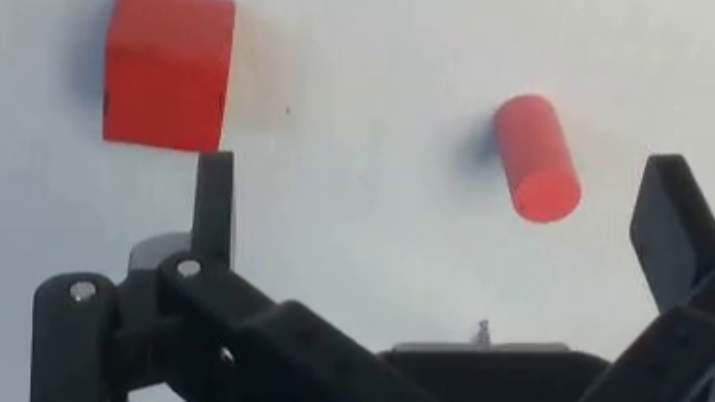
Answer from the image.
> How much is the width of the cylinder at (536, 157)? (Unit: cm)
About 2.9 centimeters
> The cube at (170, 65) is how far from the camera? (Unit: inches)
About 18.3 inches
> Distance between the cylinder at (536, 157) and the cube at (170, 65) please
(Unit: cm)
About 15.9 centimeters
